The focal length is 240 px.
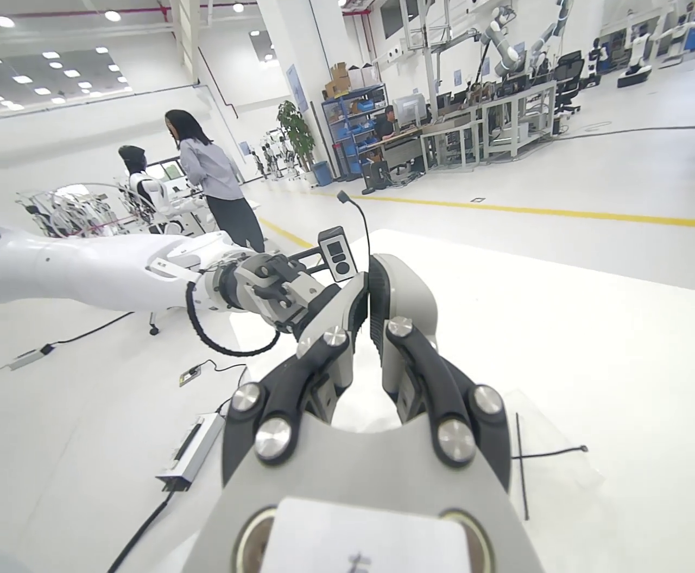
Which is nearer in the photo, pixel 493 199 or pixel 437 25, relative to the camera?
pixel 493 199

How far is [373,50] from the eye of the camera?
18.391ft

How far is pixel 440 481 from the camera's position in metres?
0.052

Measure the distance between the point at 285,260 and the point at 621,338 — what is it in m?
0.451

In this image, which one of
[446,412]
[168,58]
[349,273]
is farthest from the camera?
[168,58]

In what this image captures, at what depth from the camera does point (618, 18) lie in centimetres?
384.0

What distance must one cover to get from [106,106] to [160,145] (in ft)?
3.010

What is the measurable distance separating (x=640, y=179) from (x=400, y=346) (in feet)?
10.288

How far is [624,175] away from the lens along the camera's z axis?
2.186 m

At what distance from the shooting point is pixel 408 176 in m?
4.162

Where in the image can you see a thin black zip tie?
(344, 197)

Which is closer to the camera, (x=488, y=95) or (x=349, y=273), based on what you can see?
(x=349, y=273)

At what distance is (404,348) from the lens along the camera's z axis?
81 mm

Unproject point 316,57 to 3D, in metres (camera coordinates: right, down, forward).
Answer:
(-0.976, -3.933, 4.520)

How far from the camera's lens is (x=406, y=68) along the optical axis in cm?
489.6

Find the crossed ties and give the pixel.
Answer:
[519, 459]

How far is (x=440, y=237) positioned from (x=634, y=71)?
5.822 metres

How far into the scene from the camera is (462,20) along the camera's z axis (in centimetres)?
391.2

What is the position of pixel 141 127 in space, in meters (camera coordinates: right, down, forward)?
(-4.645, -2.878, 4.962)
